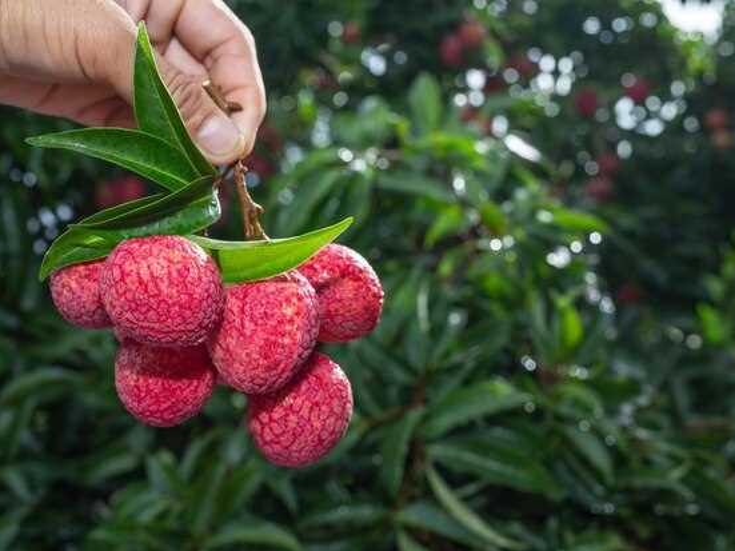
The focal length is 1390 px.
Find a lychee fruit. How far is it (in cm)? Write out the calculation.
Pixel: (162, 291)
Endpoints: (104, 266), (220, 315)
Apparent span = sqrt((220 - 104)^2 + (315 - 266)^2) = 126 px
Actual span: about 3.3 cm
Distance from the camera = focal length * actual span / apparent span = 1390 * 3.3 / 126 = 36.4 cm
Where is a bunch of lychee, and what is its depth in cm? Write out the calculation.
Pixel: (228, 338)
Endpoints: (52, 292), (346, 378)
Apparent span = sqrt((346 - 52)^2 + (378 - 292)^2) = 306 px
Actual span: about 8.6 cm
Distance from the camera = focal length * actual span / apparent span = 1390 * 8.6 / 306 = 39.1 cm
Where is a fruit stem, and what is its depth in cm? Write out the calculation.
Pixel: (239, 176)
Endpoints: (211, 82), (256, 239)
Apparent span = sqrt((256 - 211)^2 + (239 - 82)^2) = 163 px
Actual span: about 4.5 cm
Distance from the camera = focal length * actual span / apparent span = 1390 * 4.5 / 163 = 38.4 cm
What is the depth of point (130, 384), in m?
0.402
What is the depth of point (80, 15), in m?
0.426
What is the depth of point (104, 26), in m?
0.425
